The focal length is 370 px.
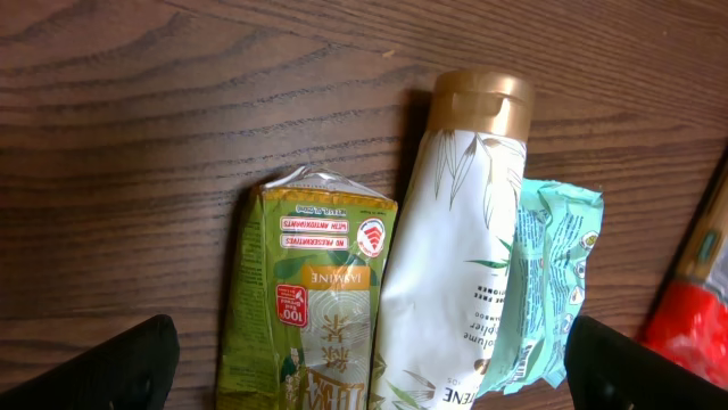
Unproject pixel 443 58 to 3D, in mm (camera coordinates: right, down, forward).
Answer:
(43, -82, 206)

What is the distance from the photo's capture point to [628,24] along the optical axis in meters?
0.274

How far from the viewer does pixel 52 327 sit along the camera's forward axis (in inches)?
5.39

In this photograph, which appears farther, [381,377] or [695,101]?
[695,101]

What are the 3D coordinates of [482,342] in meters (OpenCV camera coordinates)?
(0.051, 0.059, 0.160)

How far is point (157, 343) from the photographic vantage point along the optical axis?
0.087 metres

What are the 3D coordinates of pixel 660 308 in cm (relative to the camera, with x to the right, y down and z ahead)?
(24.0, 8.3, 29.8)

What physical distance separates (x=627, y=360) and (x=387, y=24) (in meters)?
0.177

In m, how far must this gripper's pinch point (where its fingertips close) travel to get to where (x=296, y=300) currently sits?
0.045

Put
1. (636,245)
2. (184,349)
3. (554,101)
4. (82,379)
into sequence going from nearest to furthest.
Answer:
(82,379), (184,349), (554,101), (636,245)

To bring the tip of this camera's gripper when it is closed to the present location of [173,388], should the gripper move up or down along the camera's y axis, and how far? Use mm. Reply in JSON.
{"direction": "down", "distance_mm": 43}

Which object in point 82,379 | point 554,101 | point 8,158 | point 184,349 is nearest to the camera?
point 82,379

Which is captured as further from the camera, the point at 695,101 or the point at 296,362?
the point at 695,101

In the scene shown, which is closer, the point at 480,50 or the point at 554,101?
the point at 480,50

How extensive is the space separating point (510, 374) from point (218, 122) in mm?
189

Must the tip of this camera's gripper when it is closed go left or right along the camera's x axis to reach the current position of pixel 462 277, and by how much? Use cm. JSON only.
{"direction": "right", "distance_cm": 4.3}

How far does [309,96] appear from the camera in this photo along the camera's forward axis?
175mm

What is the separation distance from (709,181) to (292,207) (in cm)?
39.1

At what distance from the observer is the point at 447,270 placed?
16.3 cm

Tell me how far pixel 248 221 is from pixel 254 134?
1.86 inches

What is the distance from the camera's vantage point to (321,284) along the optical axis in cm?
13.2

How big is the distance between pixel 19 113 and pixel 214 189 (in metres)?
0.070

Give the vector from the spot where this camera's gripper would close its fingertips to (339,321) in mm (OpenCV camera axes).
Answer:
(-9, 8, 38)

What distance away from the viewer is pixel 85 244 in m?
0.140

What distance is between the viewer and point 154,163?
0.149m

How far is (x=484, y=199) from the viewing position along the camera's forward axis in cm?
15.8

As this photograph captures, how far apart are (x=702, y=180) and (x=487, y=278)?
0.302 metres
